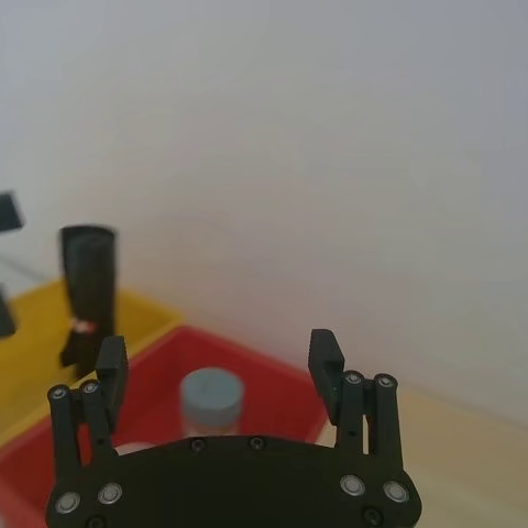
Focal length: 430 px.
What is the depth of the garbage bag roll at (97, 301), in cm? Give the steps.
Real span ~ 4.4 cm
Edge pixels: (68, 301), (114, 301)
Apparent span = 114 - 68 = 46 px
Depth = focal length * real span / apparent span = 430 * 4.4 / 46 = 41.1 cm
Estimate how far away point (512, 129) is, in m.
0.283
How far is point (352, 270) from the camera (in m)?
0.380
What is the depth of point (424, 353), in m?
0.364
